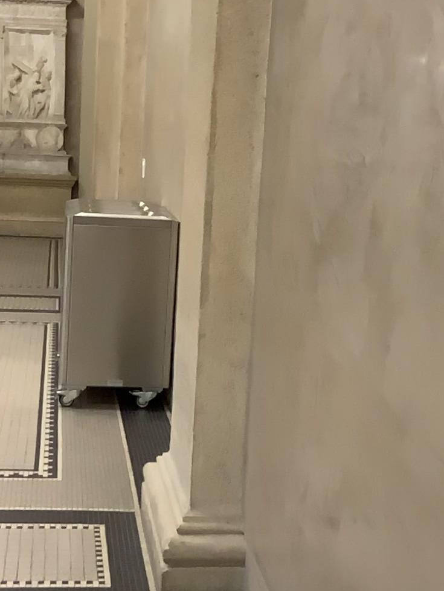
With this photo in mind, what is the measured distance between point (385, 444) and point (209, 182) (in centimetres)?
133

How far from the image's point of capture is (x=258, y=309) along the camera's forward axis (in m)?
3.06

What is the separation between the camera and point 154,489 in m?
3.45

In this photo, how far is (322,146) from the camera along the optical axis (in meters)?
2.33

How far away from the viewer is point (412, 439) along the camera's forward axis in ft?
5.68

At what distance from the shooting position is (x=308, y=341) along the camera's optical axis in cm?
241

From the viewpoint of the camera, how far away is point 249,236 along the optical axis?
302cm

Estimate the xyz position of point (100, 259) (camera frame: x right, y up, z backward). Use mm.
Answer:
(-613, 182, -4841)

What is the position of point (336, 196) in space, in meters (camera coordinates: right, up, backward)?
(0.26, 0.23, -2.22)

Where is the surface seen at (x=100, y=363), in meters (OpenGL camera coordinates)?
(-0.62, -0.35, -4.95)

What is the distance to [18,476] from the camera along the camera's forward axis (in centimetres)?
400

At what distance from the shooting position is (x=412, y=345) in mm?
1743

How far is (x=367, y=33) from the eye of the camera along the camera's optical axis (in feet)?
6.59
